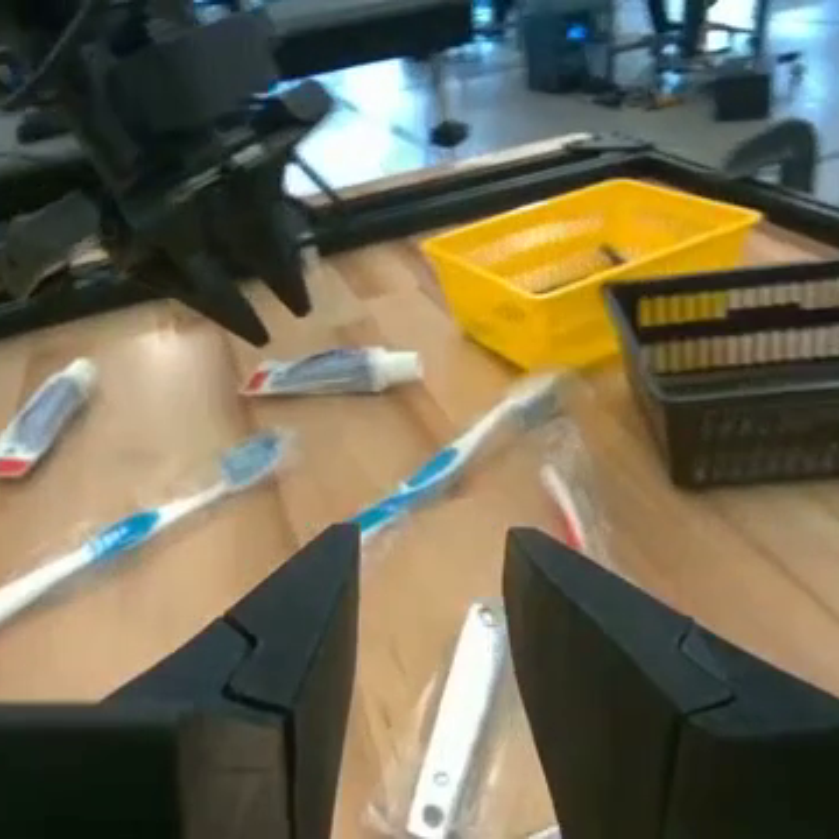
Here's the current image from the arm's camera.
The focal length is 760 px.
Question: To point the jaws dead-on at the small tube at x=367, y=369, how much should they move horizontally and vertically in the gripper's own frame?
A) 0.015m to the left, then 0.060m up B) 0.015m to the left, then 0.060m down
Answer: B

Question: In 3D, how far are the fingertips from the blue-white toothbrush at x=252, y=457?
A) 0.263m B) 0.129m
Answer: A

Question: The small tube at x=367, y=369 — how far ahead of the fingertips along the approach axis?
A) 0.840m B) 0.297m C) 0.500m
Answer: B

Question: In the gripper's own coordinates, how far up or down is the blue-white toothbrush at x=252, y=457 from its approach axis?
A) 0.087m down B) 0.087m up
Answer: A

